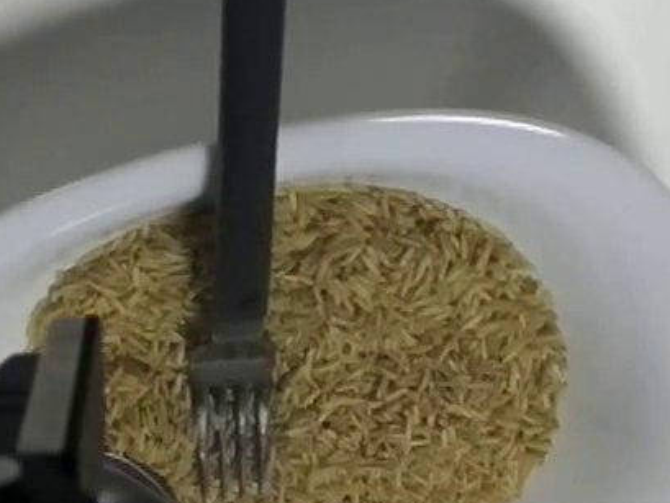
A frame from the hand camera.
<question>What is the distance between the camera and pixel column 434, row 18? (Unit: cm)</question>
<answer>Measured from the camera, pixel column 434, row 18 is 24.5 cm away.</answer>
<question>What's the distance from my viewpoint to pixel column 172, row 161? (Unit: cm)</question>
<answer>From where the picture was taken, pixel column 172, row 161 is about 21.5 cm away.</answer>
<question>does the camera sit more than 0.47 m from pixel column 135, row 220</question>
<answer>No.</answer>
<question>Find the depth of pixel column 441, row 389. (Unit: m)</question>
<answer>Pixel column 441, row 389 lies at roughly 0.305 m from the camera.</answer>
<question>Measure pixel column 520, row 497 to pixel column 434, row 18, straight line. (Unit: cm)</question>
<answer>Measured point to point, pixel column 520, row 497 and pixel column 434, row 18 are 15.7 cm apart.</answer>
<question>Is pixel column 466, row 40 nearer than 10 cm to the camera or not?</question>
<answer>No.</answer>
